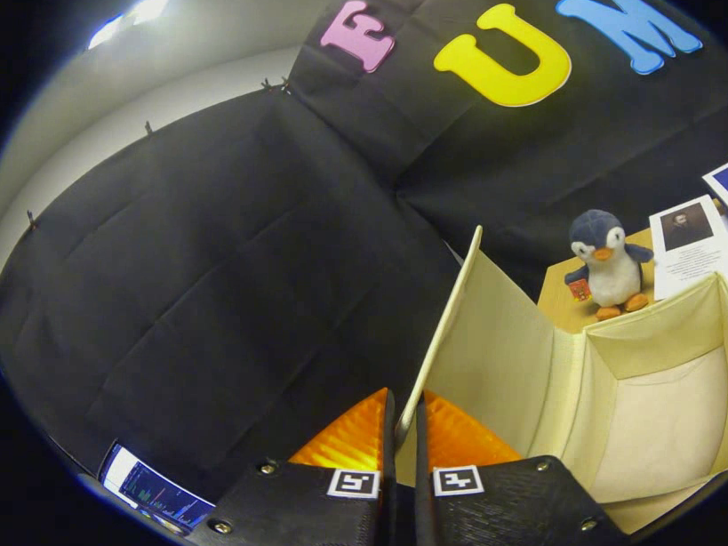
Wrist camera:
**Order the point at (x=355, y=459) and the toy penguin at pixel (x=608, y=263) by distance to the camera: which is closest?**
The point at (x=355, y=459)

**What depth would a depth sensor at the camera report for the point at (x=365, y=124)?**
91.5 cm

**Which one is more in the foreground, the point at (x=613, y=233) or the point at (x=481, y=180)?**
The point at (x=613, y=233)

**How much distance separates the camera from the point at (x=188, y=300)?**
64.3 cm

